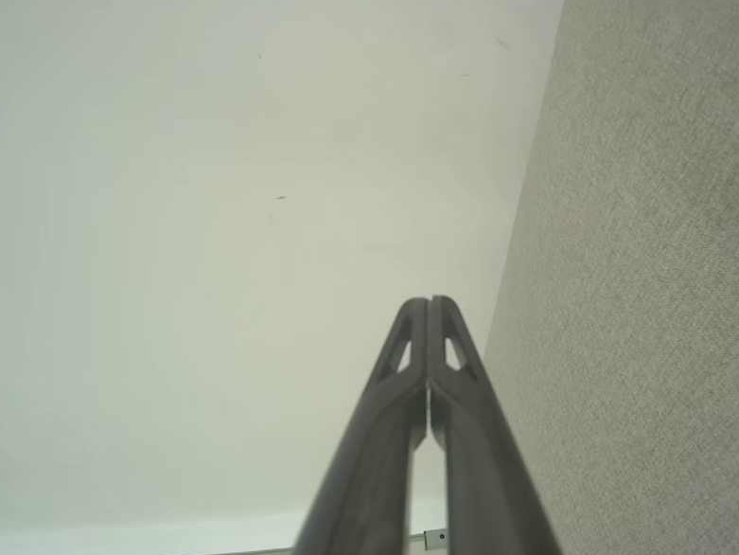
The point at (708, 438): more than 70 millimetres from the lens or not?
yes

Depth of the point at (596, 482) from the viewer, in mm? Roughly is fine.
241

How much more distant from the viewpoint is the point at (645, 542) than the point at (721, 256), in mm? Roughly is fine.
43

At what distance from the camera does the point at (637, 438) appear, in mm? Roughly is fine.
199

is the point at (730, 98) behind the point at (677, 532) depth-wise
no

